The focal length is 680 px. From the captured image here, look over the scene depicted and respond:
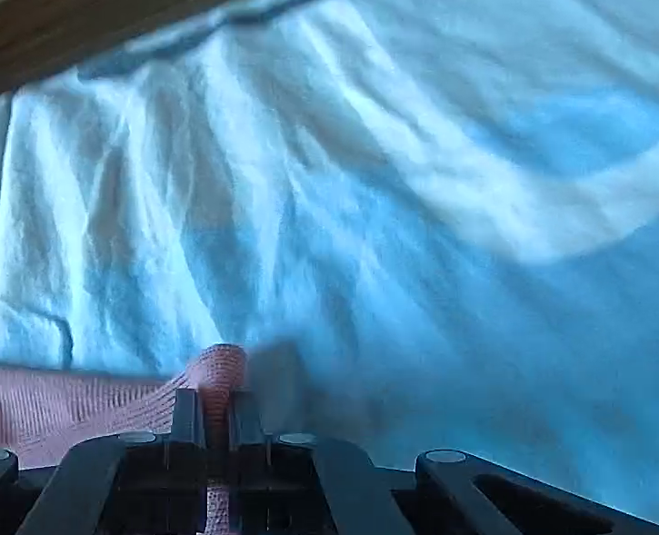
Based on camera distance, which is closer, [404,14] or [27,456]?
[27,456]

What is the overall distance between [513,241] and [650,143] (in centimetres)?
5.6

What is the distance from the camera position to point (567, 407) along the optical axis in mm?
148

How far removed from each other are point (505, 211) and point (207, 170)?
0.340ft

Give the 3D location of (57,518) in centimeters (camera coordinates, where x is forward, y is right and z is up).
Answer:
(7.0, -3.0, -2.9)

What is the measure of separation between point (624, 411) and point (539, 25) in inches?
5.98

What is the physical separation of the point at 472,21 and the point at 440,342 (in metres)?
0.14

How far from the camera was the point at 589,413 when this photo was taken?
0.14m

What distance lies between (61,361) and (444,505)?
0.485 feet

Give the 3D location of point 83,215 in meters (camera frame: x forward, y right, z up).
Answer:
(0.234, -0.088, 0.019)

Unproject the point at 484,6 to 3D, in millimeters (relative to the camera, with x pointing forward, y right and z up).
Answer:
(252, 64, 102)

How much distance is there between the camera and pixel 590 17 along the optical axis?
0.755ft

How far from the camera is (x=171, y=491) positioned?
91 mm

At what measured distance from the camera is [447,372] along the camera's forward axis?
0.16 m

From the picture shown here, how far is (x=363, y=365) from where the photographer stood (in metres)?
0.17

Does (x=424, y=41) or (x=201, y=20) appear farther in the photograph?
(x=201, y=20)

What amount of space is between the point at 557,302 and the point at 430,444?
0.05m

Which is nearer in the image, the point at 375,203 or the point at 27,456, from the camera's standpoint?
the point at 27,456

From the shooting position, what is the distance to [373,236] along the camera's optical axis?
194mm

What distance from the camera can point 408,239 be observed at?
0.622 ft

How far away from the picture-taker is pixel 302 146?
0.741 ft

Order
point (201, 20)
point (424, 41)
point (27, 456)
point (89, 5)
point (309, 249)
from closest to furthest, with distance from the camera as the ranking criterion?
point (27, 456)
point (309, 249)
point (424, 41)
point (201, 20)
point (89, 5)

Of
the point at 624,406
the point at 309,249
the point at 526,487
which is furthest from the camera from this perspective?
the point at 309,249
